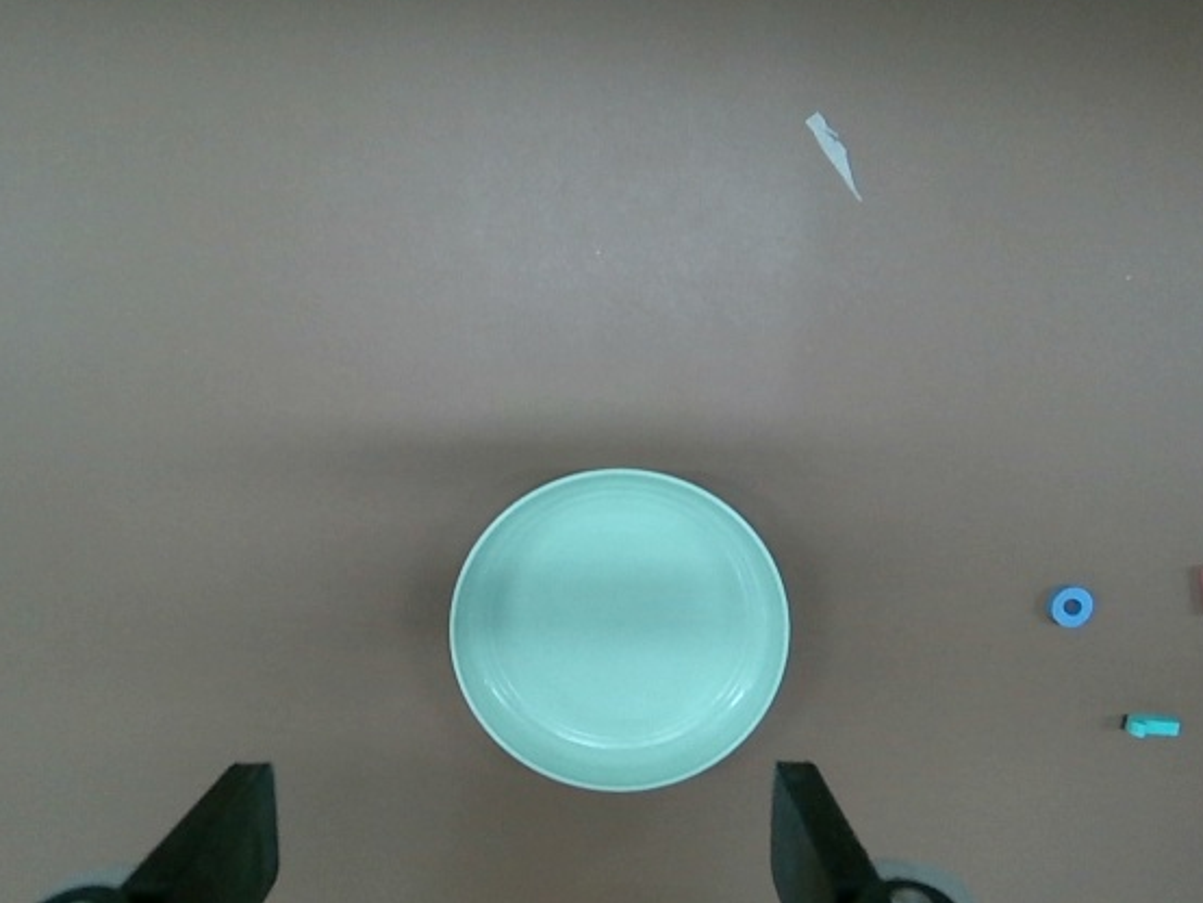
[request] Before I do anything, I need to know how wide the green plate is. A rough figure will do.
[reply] 200mm
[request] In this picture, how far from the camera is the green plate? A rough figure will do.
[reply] It's about 516mm away.
